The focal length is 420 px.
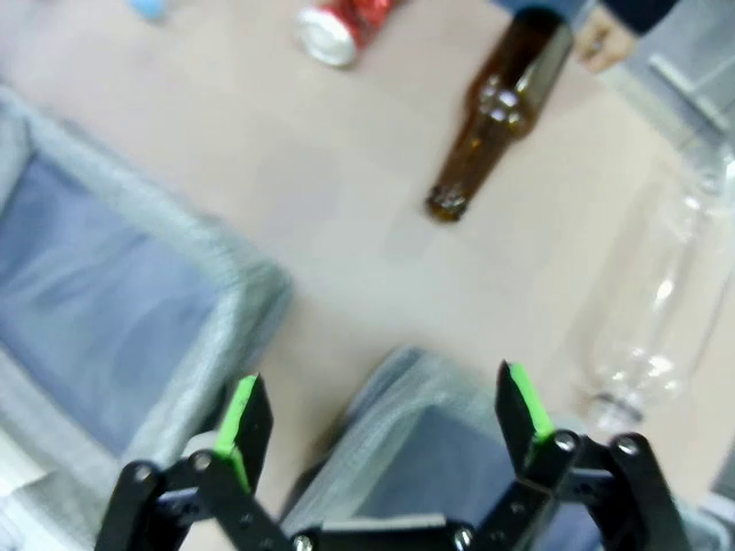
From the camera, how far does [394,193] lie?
0.259 metres

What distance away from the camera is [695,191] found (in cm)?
27.6

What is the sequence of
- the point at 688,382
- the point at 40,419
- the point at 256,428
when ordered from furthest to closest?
the point at 688,382 > the point at 40,419 > the point at 256,428

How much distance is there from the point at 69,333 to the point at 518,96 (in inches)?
13.87

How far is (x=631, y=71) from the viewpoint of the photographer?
3.381 feet

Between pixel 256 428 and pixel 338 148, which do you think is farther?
pixel 338 148

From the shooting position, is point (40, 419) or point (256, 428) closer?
point (256, 428)

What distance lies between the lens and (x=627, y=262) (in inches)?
10.42

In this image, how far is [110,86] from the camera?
25.5cm

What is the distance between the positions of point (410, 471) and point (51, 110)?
1.276 feet

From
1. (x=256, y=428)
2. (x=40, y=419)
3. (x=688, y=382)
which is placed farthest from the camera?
(x=688, y=382)

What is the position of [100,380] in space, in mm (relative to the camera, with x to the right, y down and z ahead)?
(-186, 66, 237)

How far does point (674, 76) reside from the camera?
1040mm

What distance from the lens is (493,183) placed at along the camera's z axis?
0.866 ft

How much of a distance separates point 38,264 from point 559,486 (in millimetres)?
333

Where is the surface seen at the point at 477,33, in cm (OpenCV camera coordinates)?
(8.1, -19.4, 27.6)

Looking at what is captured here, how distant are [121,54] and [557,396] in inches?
16.46

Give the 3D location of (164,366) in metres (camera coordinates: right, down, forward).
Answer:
(-0.132, 0.053, 0.239)

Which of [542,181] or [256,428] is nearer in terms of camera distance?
[256,428]

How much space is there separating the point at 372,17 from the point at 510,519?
0.310m

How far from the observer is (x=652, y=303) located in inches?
10.34

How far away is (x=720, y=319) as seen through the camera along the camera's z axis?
0.265 metres

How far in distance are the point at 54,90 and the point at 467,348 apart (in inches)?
15.24
